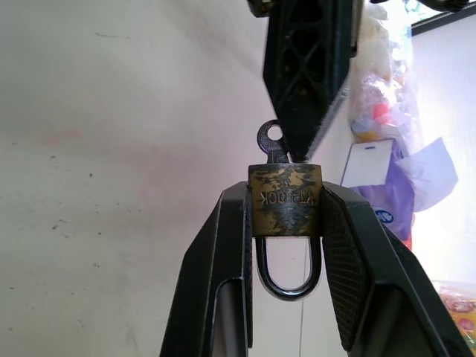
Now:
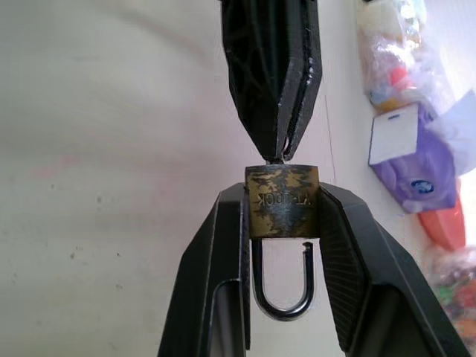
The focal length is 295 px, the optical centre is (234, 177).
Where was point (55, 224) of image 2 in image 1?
[46, 195]
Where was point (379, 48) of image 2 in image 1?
[368, 82]
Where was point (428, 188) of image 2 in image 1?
[388, 219]
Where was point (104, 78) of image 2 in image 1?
[116, 59]
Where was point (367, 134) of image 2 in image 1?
[343, 159]
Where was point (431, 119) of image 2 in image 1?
[402, 157]
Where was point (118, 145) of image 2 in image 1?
[119, 127]
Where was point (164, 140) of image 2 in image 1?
[163, 131]
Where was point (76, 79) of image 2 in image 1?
[89, 55]
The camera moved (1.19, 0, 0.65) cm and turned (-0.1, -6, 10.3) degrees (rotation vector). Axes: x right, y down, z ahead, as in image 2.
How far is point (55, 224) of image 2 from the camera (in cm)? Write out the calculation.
Match in image 1: (46, 195)
Lens distortion: small
Corrected for the turn = (46, 195) rotated by (0.1, 6, -10.3) degrees = (92, 222)
Shift in x = 92 − 55 = 37 px
Pixels from centre = 92 − 234 = -142 px
Depth = (focal length × move right − pixels from centre × move ahead) ÷ shift = (295 × 1.19 − (-142) × 0.65) ÷ 37 = (351.05 − (-92.3)) ÷ 37 = 443.35 ÷ 37 = 12.0 cm
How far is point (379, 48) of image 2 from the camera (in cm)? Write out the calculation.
Match in image 1: (368, 82)
Lens distortion: small
Corrected for the turn = (368, 82) rotated by (0.1, 6, -10.3) degrees = (386, 50)
Shift in x = 386 − 379 = 7 px, too small to triangulate
Depth by eye ≈ 38.1 cm
